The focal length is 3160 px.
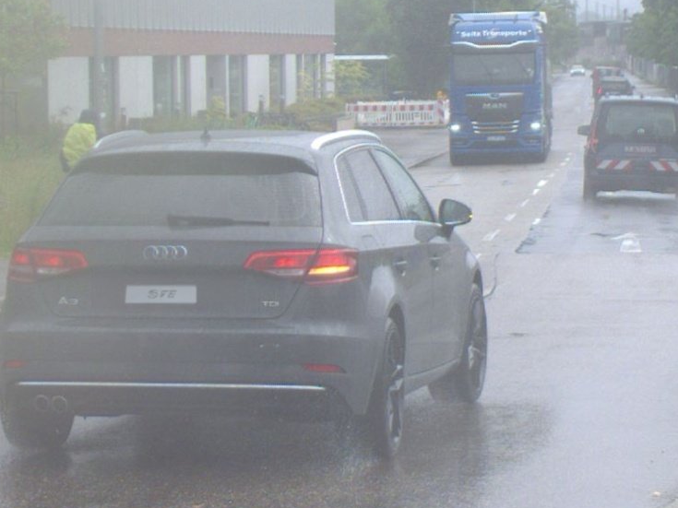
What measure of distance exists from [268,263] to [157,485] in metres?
1.03

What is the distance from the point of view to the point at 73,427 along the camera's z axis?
13.1 m

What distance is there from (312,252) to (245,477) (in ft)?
3.16

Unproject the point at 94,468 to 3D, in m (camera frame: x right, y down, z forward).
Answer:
(-1.02, 0.89, 13.13)

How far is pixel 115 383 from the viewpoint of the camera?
1298cm

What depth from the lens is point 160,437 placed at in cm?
1302

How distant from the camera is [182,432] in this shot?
12931mm

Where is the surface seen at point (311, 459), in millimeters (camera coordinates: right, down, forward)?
(-115, 843, 13070)

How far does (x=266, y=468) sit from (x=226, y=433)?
218 mm

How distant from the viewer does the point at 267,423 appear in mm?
12960

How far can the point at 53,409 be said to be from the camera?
43.1 ft

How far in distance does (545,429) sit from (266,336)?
4137 mm

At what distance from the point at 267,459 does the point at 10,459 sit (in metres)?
1.09

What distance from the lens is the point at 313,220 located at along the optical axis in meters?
13.0

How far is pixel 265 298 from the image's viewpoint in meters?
13.0

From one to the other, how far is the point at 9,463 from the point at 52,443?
307 mm

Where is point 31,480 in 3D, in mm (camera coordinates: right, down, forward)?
(-1263, 926, 12974)

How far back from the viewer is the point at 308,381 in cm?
1292
